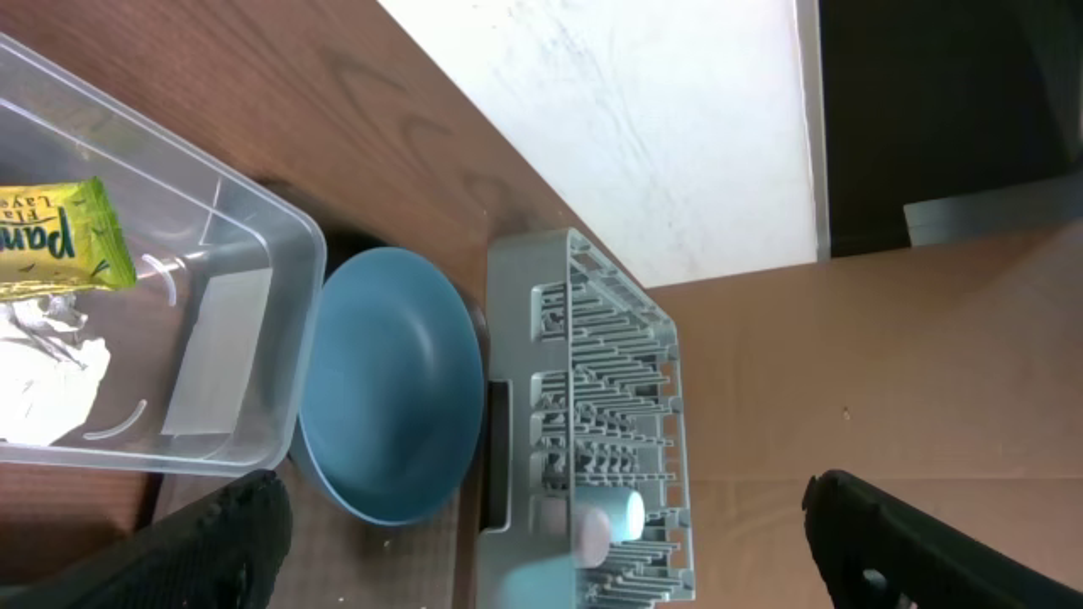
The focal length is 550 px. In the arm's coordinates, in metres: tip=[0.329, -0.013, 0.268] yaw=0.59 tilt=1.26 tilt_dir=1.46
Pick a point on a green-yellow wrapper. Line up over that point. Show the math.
Green-yellow wrapper: pixel (61, 239)
Going straight down, the gripper lands: left of the picture
Error right in the picture ≈ 0.004 m
Error up in the picture ≈ 0.103 m
Picture right, in the arm's axes = (cos(yaw), sin(yaw)) = (cos(0.59), sin(0.59)) = (0.831, 0.556)
Picture up, in the arm's axes = (-sin(yaw), cos(yaw)) = (-0.556, 0.831)
Move = error right · picture right + error up · picture up = 0.004 · (0.831, 0.556) + 0.103 · (-0.556, 0.831) = (-0.054, 0.088) m
Target = tip + move = (0.329, -0.013) + (-0.054, 0.088) = (0.275, 0.075) m
Distance to move = √((-0.054)² + 0.088²) = 0.103 m
Lined up to begin with (within 0.02 m)? 0.103 ≥ 0.02, so no
